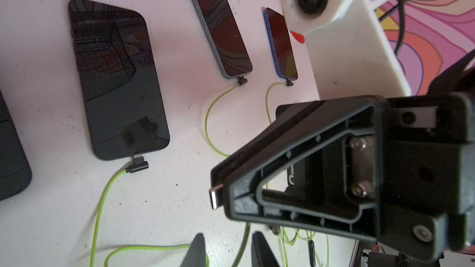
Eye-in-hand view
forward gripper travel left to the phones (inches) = 5.5
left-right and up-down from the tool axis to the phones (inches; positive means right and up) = -4.2, 1.4
